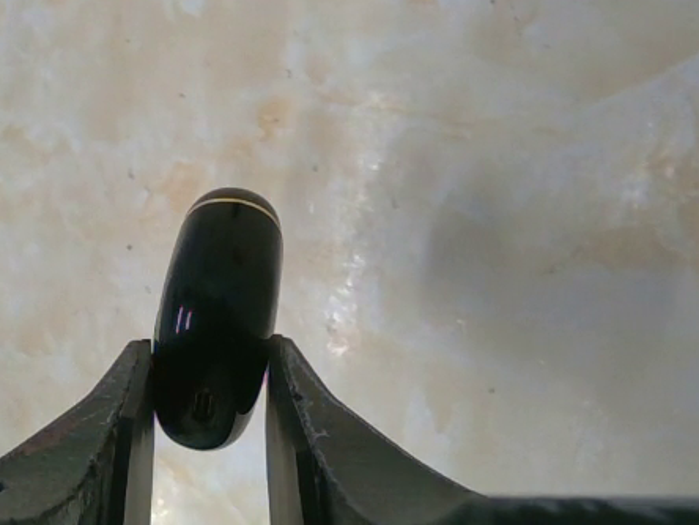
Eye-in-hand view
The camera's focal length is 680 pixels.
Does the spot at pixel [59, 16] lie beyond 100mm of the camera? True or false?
true
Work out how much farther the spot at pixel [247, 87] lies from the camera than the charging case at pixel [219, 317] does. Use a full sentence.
From the camera, the spot at pixel [247, 87] is more distant than the charging case at pixel [219, 317] by 100mm.
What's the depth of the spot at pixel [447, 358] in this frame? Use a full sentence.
The spot at pixel [447, 358] has a depth from the camera of 198mm.
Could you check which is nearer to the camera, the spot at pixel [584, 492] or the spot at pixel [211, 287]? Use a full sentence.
Between the spot at pixel [584, 492] and the spot at pixel [211, 287], the one that comes first in depth is the spot at pixel [211, 287].
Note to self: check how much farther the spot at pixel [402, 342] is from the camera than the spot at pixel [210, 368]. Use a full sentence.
The range offset of the spot at pixel [402, 342] beyond the spot at pixel [210, 368] is 84mm.
